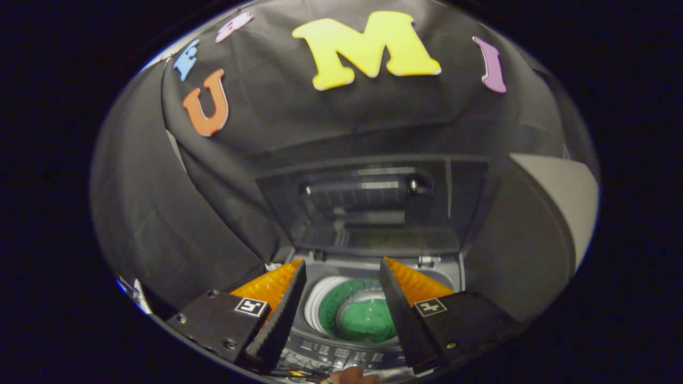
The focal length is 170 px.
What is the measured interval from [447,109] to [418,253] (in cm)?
44.1

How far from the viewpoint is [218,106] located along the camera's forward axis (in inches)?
16.30

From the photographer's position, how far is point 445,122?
395mm

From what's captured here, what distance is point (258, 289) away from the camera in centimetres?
8.4

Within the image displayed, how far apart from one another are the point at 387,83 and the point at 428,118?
0.523 ft

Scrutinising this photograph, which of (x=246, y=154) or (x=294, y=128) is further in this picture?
(x=246, y=154)

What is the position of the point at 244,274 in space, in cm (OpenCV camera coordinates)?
(-68.0, 61.9, 87.1)

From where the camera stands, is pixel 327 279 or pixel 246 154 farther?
pixel 246 154

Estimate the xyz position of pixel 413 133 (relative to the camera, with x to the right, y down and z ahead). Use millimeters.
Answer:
(192, -201, 436)

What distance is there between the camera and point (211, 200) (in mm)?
729

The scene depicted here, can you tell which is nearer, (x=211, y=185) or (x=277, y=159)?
(x=277, y=159)

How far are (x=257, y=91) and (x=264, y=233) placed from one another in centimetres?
82.0

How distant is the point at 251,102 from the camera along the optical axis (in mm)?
416

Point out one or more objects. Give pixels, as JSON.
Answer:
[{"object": "control panel", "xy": [341, 358]}, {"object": "top-loading washing machine", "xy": [319, 298]}, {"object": "soft green garment", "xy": [368, 322]}]

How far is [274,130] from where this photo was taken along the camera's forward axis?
1.595 ft

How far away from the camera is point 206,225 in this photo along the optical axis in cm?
69.7

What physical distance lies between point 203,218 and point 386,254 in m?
0.942

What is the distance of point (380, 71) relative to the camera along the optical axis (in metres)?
0.332
